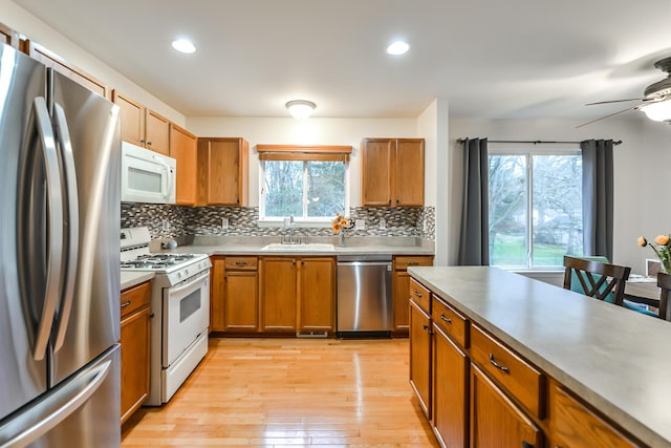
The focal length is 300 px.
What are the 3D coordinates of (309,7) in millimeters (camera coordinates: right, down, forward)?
(-149, -1255, 1754)

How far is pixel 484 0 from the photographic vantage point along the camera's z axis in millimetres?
1696

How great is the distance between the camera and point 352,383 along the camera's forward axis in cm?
234

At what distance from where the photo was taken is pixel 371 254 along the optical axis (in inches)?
124

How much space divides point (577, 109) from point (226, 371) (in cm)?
457

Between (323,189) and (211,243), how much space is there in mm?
1557

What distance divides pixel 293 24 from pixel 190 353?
2511mm

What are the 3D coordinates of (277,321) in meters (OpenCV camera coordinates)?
(-0.61, 1.02, 3.16)

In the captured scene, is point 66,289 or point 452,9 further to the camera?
point 452,9

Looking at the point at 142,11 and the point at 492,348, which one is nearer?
the point at 492,348

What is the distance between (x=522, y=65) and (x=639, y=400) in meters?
2.63

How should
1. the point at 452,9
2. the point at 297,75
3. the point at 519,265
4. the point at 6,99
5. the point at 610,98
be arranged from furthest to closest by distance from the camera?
the point at 519,265 → the point at 610,98 → the point at 297,75 → the point at 452,9 → the point at 6,99

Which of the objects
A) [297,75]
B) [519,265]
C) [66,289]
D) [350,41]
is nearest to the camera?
[66,289]

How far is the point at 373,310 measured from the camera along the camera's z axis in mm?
3168

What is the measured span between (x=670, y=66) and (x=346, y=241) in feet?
10.5

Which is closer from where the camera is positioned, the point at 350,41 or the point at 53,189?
the point at 53,189

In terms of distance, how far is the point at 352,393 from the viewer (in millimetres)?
2197

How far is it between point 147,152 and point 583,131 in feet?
16.1

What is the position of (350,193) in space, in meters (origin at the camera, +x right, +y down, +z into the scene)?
(0.19, -0.38, 3.81)

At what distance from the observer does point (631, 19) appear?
187cm

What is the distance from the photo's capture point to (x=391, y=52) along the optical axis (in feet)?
7.34

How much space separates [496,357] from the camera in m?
1.06

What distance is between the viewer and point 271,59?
92.6 inches
